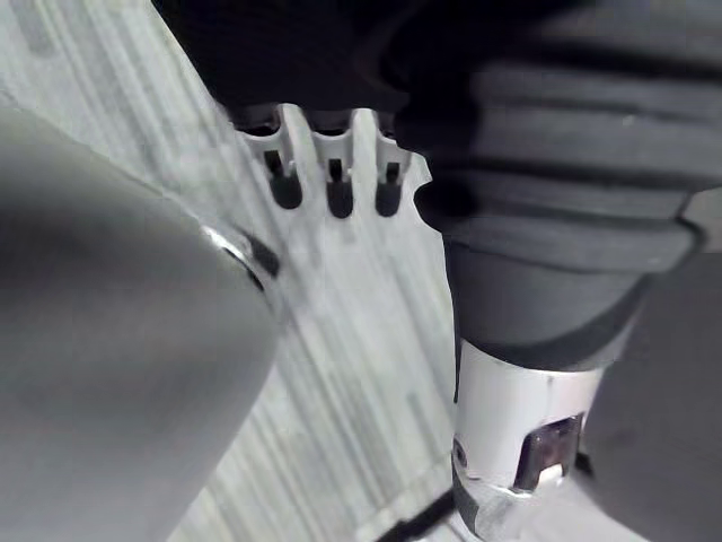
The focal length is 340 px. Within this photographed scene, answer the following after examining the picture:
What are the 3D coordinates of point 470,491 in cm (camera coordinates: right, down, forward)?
(2.5, 5.4, 8.9)

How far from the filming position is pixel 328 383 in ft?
2.13

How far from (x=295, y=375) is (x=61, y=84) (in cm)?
57.8

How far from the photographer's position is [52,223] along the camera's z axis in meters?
0.13

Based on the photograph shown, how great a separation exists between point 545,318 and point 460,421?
0.04m

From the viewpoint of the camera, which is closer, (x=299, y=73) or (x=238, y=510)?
(x=299, y=73)

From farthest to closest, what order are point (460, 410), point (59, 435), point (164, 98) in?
point (164, 98) → point (59, 435) → point (460, 410)

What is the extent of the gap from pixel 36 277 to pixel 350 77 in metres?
0.13

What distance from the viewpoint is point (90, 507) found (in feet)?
0.44

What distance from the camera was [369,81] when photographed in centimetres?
6.1

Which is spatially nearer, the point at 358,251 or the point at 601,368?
the point at 601,368

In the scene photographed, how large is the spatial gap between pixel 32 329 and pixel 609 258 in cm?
15.6

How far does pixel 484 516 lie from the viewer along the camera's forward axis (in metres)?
0.09

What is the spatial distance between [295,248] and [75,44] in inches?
17.48

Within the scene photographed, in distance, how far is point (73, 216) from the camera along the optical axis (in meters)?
0.15

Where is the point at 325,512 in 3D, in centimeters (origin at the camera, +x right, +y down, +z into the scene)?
(-8.8, 42.9, 64.7)

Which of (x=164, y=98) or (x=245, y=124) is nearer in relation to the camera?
(x=245, y=124)

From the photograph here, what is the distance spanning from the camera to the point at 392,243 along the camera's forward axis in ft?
2.31

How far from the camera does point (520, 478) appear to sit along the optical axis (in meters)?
0.08

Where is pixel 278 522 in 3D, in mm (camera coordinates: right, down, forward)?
(-168, 425, 613)

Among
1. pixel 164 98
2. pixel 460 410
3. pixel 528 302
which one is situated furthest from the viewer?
pixel 164 98

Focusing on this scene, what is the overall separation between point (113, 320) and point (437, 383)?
0.69m

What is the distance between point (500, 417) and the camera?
76 millimetres
